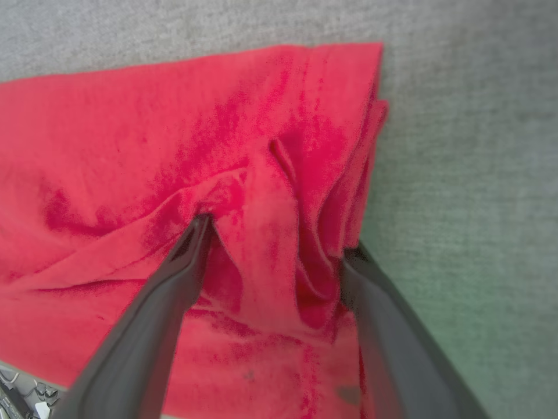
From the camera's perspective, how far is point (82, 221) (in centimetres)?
11.5

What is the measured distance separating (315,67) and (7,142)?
135 mm

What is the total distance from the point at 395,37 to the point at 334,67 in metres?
0.017

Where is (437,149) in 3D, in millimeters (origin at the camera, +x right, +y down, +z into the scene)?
(43, -16, 78)

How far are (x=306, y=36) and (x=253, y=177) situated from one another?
0.042m

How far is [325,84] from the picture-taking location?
0.077 m

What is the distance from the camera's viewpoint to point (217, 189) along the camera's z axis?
3.65 inches

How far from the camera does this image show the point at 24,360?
0.524 ft

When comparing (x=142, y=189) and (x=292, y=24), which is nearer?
(x=292, y=24)

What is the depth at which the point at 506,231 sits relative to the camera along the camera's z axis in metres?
0.079

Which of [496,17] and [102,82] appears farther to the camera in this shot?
[102,82]

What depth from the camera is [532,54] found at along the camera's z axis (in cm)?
6.7

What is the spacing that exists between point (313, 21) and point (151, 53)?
0.179 feet

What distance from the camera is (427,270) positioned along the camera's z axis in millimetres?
88

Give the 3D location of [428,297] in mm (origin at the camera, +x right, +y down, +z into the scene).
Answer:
(46, 27, 90)

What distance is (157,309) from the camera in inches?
2.68

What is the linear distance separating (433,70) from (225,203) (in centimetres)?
6.9

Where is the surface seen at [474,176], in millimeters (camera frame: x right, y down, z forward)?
(52, -9, 77)

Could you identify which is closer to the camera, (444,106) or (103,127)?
(444,106)

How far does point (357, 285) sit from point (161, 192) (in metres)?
0.072

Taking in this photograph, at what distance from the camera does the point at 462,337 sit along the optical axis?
0.299ft
